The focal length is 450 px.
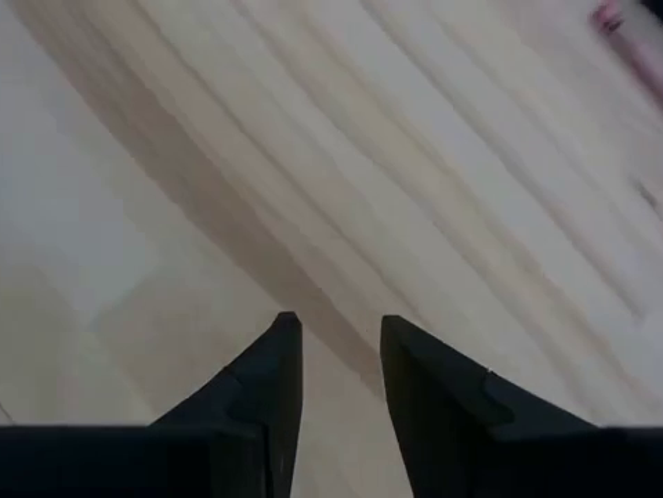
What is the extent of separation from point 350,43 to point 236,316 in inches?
5.92

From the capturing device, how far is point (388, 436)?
0.203 metres

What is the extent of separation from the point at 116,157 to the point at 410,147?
143mm

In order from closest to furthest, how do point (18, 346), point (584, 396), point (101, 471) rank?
point (101, 471), point (18, 346), point (584, 396)

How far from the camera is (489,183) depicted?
232mm

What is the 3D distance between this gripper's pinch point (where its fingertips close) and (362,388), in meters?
0.106

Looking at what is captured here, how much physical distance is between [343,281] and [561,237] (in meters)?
0.113

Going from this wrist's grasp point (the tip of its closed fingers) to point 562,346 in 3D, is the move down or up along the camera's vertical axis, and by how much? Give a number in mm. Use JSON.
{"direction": "down", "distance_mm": 27}

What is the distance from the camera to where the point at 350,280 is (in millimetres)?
213

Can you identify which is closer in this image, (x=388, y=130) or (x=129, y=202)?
(x=129, y=202)

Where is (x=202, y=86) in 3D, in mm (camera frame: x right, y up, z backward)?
(-64, 80, -220)

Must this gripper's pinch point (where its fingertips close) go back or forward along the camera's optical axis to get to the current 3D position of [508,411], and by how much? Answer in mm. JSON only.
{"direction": "back", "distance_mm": 47}

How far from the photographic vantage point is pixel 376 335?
0.690 feet

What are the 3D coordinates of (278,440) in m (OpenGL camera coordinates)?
(-0.008, -0.028, -0.065)

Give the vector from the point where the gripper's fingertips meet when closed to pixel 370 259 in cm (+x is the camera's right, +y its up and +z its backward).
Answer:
(1.4, 1.4, -10.7)

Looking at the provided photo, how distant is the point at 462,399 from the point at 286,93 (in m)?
0.193

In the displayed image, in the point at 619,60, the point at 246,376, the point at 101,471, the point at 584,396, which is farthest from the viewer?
the point at 619,60

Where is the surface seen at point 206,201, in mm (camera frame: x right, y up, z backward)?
(-59, 22, -211)

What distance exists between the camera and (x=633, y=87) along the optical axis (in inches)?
10.00

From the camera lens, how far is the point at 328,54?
9.16 inches

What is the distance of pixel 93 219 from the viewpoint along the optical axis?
20.1cm

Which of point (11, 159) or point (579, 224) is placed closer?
point (11, 159)

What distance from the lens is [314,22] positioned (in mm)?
235

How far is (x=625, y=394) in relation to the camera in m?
0.222

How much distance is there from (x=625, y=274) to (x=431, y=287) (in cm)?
10.1

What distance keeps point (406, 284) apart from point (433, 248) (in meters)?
0.022
